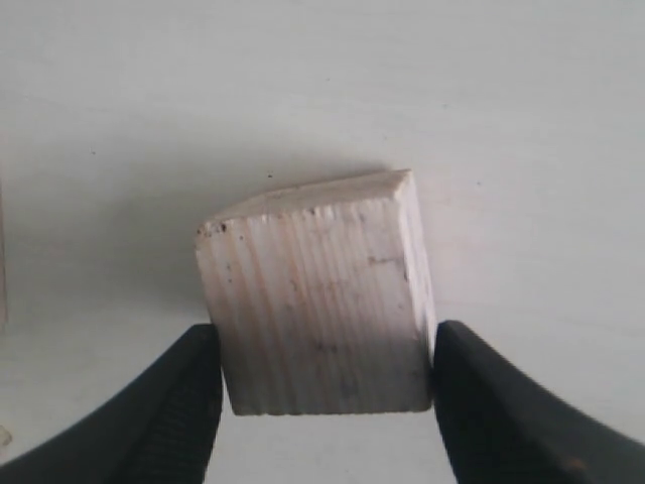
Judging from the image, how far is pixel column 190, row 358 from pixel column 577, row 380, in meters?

0.12 m

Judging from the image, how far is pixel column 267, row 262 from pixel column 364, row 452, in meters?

0.10 m

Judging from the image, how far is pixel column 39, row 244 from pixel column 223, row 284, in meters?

0.11 m

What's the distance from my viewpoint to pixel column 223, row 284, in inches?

4 in

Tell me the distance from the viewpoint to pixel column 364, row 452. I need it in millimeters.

174 mm

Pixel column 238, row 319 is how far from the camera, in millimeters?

108 mm

